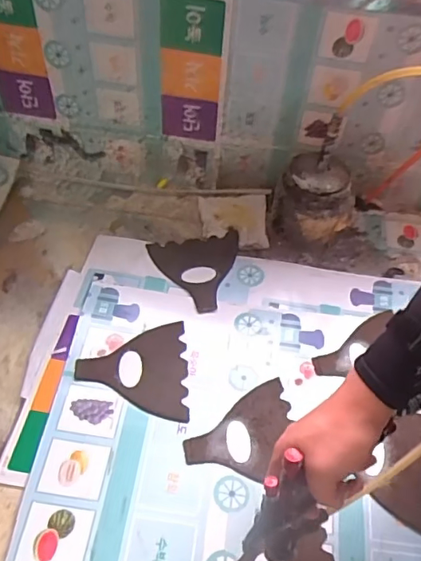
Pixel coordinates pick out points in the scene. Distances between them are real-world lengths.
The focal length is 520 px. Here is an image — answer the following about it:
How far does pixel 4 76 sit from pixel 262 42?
1.206ft

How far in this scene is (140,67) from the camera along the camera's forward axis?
27.96 inches

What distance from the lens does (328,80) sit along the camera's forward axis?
0.691m

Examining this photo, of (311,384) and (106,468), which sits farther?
(311,384)

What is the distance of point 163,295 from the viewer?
71.5 centimetres

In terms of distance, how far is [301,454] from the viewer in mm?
408

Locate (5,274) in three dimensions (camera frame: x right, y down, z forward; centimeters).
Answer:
(-28.4, -0.8, 72.6)

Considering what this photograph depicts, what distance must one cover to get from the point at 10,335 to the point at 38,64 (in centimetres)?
37.6

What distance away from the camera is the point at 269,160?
80.0 cm

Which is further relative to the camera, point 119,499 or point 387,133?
point 387,133

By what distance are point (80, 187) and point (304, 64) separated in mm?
388

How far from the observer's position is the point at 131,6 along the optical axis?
2.123ft

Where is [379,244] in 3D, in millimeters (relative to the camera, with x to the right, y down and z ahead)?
(263, -56, 798)

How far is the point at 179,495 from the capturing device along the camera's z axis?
1.821ft

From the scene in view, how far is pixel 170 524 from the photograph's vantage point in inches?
21.19

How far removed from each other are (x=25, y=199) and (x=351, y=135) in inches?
19.70

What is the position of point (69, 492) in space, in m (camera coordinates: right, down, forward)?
(-0.150, 0.227, 0.547)

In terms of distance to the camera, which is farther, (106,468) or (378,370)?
(106,468)

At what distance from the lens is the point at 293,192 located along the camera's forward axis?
71.0 cm

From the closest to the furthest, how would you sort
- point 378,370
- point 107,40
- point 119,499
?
1. point 378,370
2. point 119,499
3. point 107,40

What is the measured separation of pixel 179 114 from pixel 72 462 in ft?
1.622

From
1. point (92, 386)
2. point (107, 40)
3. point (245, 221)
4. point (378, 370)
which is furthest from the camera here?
point (245, 221)

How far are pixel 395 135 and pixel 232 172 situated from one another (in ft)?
0.814
